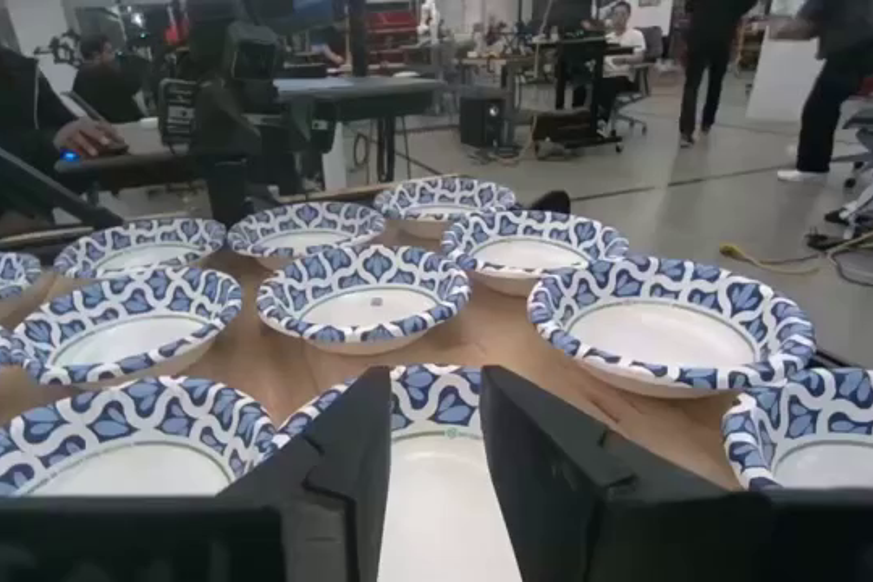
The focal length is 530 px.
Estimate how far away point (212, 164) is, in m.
0.68
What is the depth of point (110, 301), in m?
0.48
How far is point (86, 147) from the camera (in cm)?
95.9
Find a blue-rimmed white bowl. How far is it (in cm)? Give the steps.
Pixel: (291, 231)
Opposite edges: (234, 250), (374, 210)
Apparent size = √((374 − 234)² + (250 − 210)²) = 146 px
Real size ≈ 17.7 cm
Distance from the camera = focal length × real size ÷ apparent size = 530 × 17.7 ÷ 146 = 64.3 cm
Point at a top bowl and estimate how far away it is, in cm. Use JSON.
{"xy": [165, 241], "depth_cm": 65.3}
